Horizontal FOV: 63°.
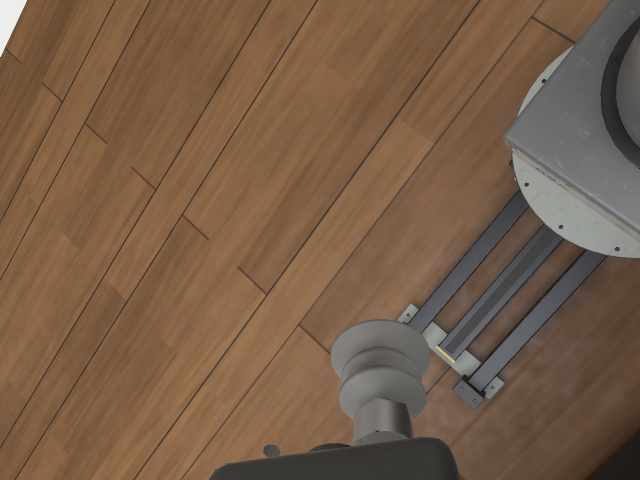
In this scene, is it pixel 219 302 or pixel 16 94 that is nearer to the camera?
pixel 219 302

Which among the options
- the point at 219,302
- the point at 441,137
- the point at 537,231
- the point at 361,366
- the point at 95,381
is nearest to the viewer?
the point at 361,366

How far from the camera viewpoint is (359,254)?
1.440m

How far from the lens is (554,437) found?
4.139 ft

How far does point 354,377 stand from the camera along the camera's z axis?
0.117 m

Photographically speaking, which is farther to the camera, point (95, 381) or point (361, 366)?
point (95, 381)

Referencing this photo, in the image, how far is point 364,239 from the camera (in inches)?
56.43

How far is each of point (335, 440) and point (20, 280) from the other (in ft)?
4.356

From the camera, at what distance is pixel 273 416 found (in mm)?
1559

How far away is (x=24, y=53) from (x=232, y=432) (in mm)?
1546

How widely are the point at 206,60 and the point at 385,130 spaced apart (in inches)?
24.58

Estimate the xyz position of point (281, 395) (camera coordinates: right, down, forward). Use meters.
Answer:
(-0.114, 0.460, 1.547)

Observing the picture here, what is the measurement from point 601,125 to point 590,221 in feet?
2.080

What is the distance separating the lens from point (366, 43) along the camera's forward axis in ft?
4.643

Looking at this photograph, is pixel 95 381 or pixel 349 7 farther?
pixel 95 381

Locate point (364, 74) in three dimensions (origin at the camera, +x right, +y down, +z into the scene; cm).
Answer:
(12.1, -44.9, 142.0)

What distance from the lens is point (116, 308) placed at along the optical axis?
1.783 meters

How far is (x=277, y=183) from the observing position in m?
1.532

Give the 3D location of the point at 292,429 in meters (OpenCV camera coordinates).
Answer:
(-0.081, 0.556, 1.536)

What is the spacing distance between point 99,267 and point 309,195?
32.56 inches

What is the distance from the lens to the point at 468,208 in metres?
1.324

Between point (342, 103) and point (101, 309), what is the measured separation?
1088 mm

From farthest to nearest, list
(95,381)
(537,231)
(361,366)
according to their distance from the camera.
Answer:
(95,381) → (537,231) → (361,366)
